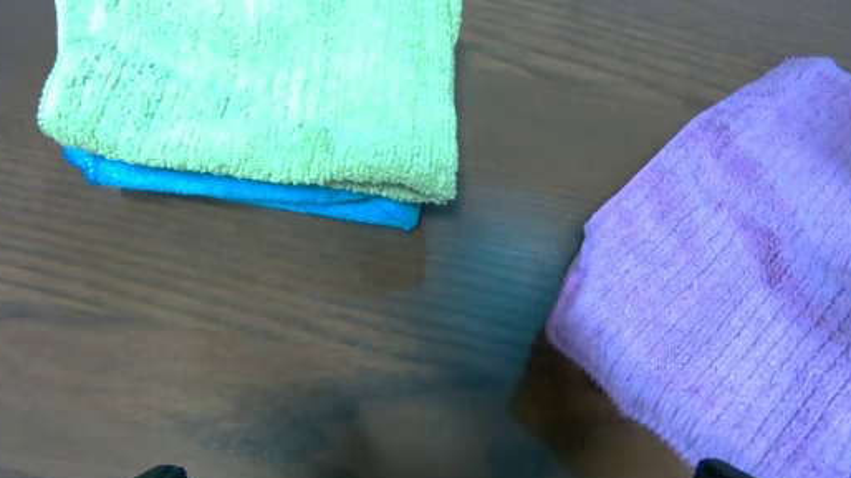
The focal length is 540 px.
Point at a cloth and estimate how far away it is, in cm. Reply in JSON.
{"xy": [287, 91], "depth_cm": 22.1}
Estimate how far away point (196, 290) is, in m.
0.224
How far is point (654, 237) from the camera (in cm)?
26.1
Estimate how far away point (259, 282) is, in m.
0.229
